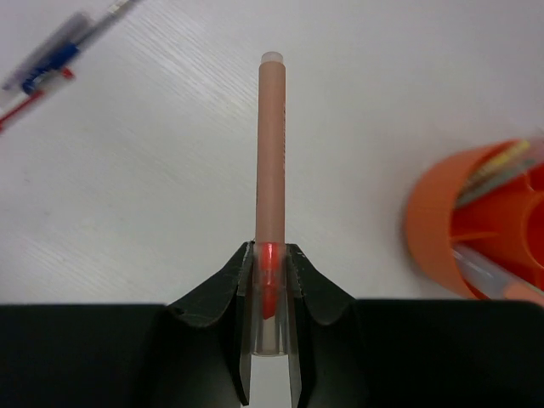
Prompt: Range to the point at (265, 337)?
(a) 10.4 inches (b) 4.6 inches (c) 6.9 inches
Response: (b)

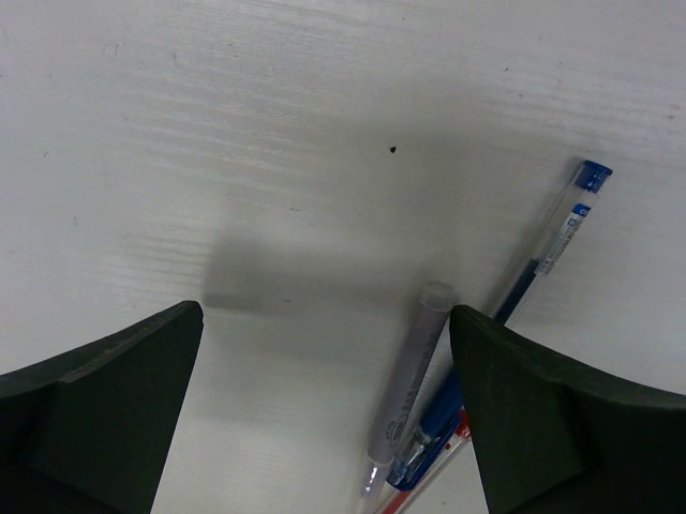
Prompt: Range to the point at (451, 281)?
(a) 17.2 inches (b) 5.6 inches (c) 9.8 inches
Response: (b)

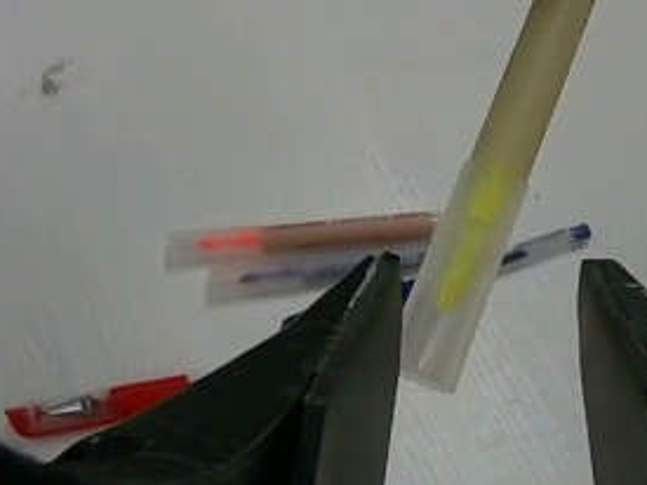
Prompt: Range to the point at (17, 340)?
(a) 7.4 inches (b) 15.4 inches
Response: (b)

